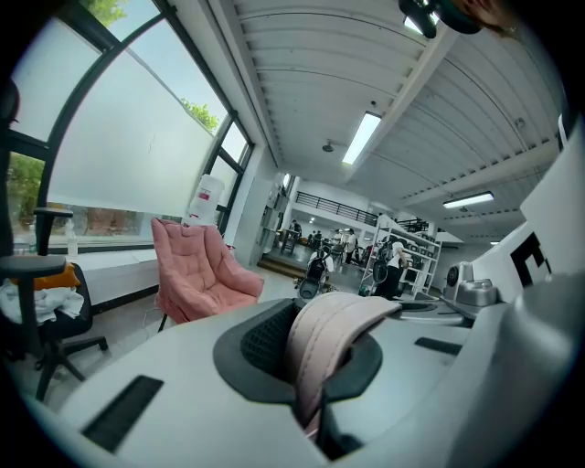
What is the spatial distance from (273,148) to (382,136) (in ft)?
7.498

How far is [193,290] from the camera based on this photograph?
0.597 meters

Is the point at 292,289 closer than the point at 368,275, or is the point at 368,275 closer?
the point at 292,289

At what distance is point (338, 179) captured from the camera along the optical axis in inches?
144.65

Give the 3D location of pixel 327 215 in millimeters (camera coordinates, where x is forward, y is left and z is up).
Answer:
(4731, -1257, 604)

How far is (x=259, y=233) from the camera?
2.789 m

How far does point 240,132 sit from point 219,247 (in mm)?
2295

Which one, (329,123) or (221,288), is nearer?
(221,288)

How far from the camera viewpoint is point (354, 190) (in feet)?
11.975

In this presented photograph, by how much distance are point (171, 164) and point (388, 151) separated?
3.334 meters

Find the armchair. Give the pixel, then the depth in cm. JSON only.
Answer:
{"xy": [196, 274], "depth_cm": 93.5}

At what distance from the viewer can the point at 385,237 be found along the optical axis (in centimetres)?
340.0

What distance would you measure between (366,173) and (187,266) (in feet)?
12.577

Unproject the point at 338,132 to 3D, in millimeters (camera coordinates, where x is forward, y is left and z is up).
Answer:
(2050, -822, 1761)

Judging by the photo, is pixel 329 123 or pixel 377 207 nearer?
pixel 329 123

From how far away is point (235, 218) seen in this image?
264.4 centimetres

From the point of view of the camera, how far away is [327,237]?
4.885 m

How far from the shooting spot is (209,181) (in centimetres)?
130.1

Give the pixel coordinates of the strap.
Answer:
(331,335)
